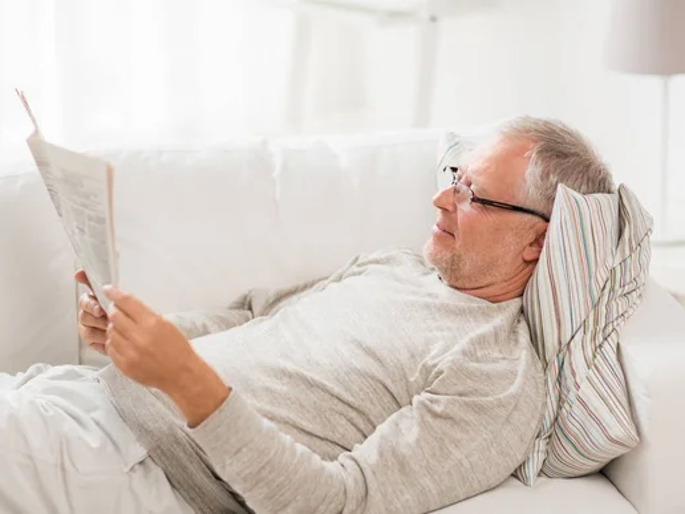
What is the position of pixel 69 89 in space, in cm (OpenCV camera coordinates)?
(-74, -45, 313)

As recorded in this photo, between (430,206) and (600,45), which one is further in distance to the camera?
(600,45)

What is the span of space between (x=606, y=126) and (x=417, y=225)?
1252 mm

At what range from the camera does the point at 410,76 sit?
3.67m

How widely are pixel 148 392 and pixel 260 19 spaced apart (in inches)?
72.7

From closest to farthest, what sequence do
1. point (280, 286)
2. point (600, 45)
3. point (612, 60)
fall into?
point (280, 286)
point (612, 60)
point (600, 45)

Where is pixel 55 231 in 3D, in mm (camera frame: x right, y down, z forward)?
(-512, -45, 2065)

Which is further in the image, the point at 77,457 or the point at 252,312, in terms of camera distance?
the point at 252,312

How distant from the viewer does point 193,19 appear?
328 cm

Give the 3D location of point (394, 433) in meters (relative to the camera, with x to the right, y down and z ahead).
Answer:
(0.08, 0.25, 1.66)

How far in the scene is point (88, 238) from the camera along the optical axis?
1.45 meters

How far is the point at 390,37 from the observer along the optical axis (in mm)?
3692

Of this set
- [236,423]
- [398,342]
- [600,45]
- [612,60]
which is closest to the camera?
[236,423]

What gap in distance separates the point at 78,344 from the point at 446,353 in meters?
0.71

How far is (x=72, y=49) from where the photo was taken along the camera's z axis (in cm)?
310

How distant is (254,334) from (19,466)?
46cm

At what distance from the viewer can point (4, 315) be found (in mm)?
2002

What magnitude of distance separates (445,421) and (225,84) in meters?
1.94

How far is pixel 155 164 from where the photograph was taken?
2141 millimetres

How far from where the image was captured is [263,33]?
11.1 feet

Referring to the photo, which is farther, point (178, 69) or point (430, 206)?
point (178, 69)

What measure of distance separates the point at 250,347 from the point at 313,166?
0.48 m

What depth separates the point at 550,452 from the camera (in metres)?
1.81
